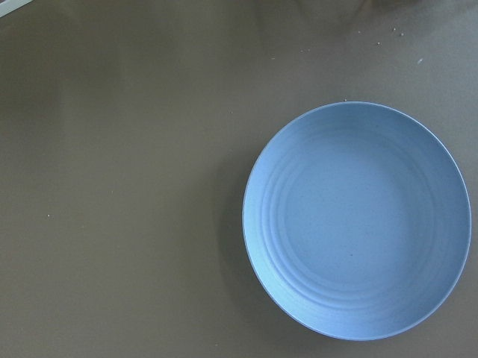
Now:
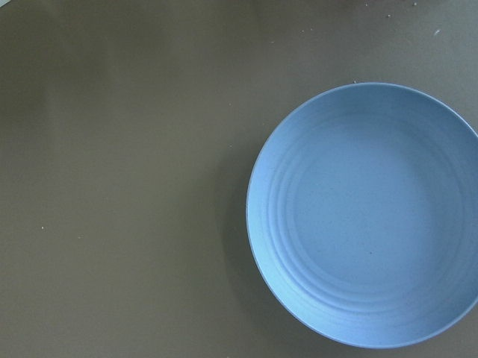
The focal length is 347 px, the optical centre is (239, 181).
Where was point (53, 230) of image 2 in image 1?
[60, 219]
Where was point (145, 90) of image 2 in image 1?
[154, 94]
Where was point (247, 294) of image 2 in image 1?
[238, 288]
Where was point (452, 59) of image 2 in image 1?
[432, 85]
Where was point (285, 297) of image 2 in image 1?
[273, 291]
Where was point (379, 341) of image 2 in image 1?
[355, 335]
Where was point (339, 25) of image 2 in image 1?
[334, 48]
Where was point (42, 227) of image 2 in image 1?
[50, 216]
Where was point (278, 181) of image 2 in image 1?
[272, 185]
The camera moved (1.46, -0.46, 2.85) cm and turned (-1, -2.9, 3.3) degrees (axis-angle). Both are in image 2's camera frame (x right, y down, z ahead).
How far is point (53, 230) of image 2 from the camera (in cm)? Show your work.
Match in image 1: (60, 219)
Lens distortion: small
With the camera's turn undone = (60, 219) rotated by (1, 2.9, -3.3) degrees = (84, 222)
Shift in x = 84 − 53 = 31 px
Pixels from centre = 84 − 239 = -155 px
Depth = (focal length × move right − pixels from centre × move ahead) ÷ shift = (347 × 1.46 − (-155) × 2.85) ÷ 31 = (506.62 − (-441.75)) ÷ 31 = 948.37 ÷ 31 = 30.6 cm
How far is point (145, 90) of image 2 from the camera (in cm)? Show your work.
Match in image 1: (154, 94)
Lens distortion: small
With the camera's turn undone = (154, 94) rotated by (1, 2.9, -3.3) degrees = (167, 93)
Shift in x = 167 − 145 = 22 px
Pixels from centre = 167 − 239 = -72 px
Depth = (focal length × move right − pixels from centre × move ahead) ÷ shift = (347 × 1.46 − (-72) × 2.85) ÷ 22 = (506.62 − (-205.2)) ÷ 22 = 711.82 ÷ 22 = 32.4 cm
